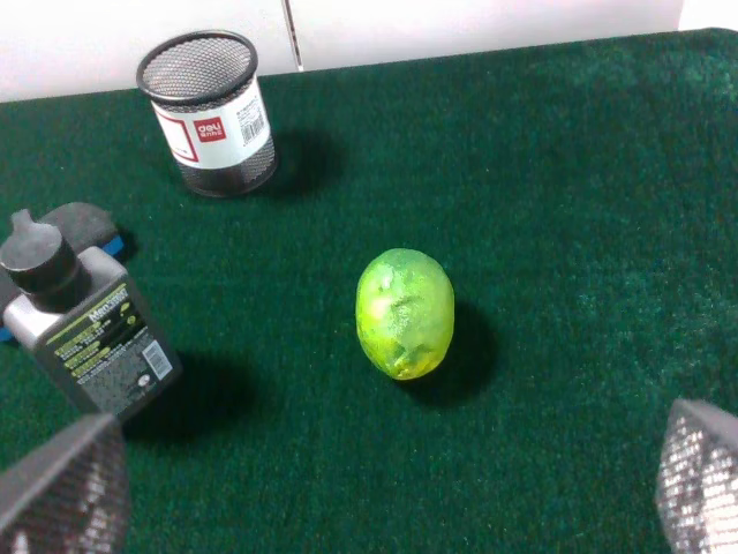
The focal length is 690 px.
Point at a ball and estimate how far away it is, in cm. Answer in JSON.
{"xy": [404, 291], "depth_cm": 39.8}
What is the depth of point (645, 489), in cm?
37.1
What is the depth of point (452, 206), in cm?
52.5
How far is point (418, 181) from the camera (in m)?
0.55
